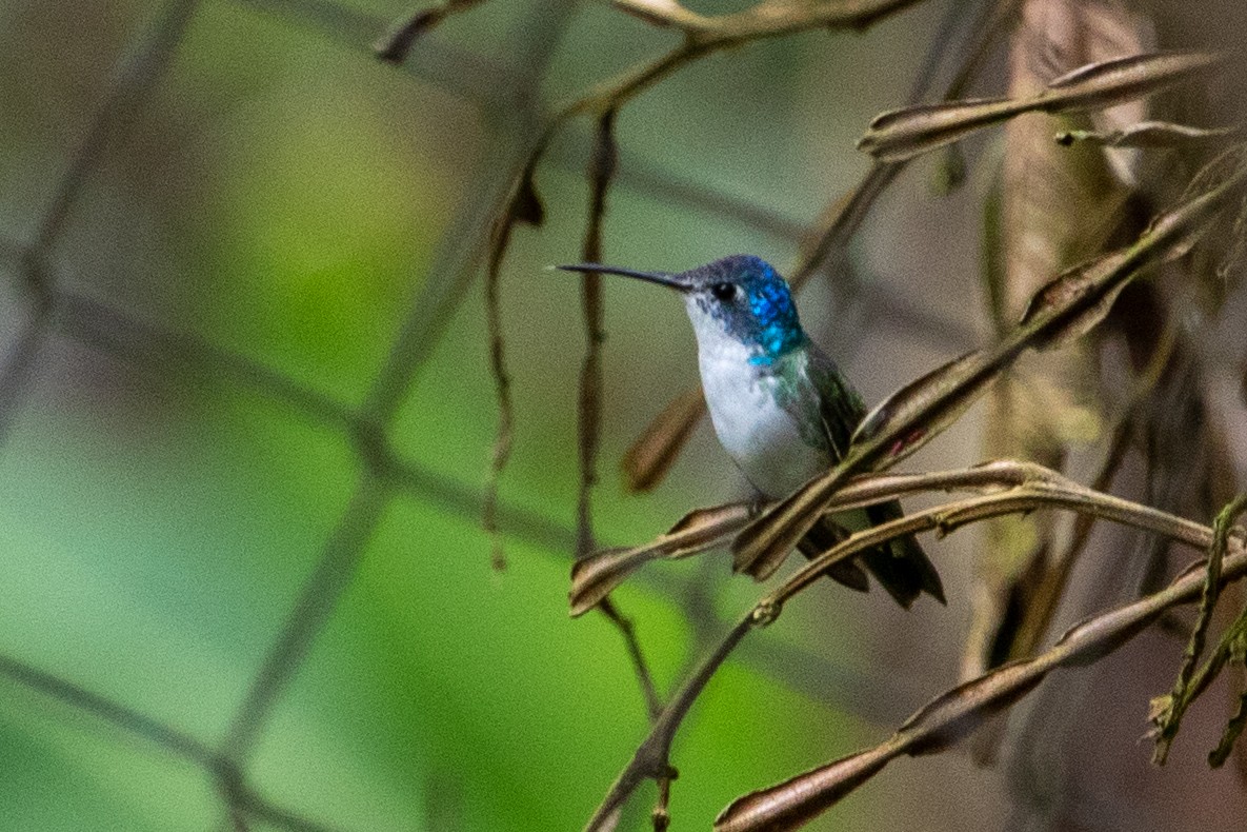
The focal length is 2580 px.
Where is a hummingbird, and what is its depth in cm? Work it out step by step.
Position in the image: (782, 408)
Edge pixels: (692, 270), (909, 602)
Apparent size = √((909 - 692)² + (602 - 270)²) = 397 px
Physical size ≈ 6.1 cm
Depth = focal length × physical size / apparent size = 2580 × 6.1 / 397 = 39.6 cm
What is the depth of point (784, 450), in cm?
38.9
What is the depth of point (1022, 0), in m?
0.40
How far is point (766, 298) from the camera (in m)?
0.40
